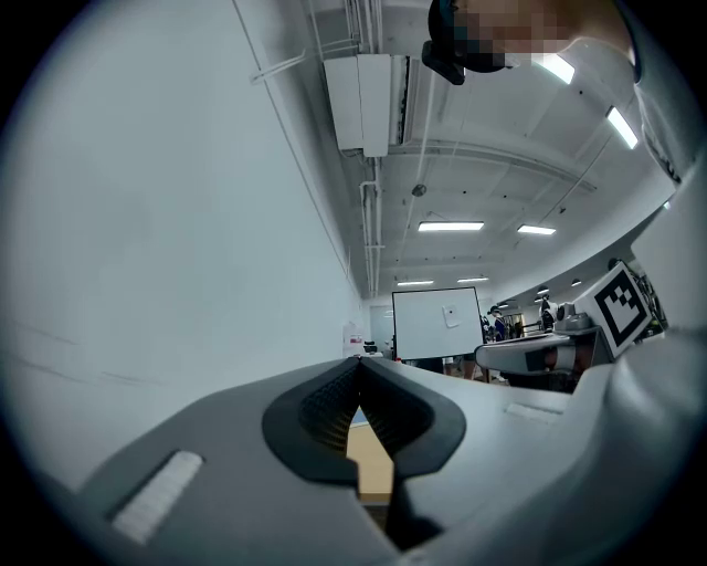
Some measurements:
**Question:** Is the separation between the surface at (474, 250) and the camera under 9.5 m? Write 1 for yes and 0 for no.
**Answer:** 1

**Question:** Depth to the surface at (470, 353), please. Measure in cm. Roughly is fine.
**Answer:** 173

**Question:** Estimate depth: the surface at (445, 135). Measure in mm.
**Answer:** 1533

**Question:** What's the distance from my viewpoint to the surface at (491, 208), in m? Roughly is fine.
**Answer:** 2.94

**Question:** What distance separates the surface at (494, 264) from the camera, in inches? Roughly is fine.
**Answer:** 196

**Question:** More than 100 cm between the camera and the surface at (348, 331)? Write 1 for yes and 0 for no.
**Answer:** 1

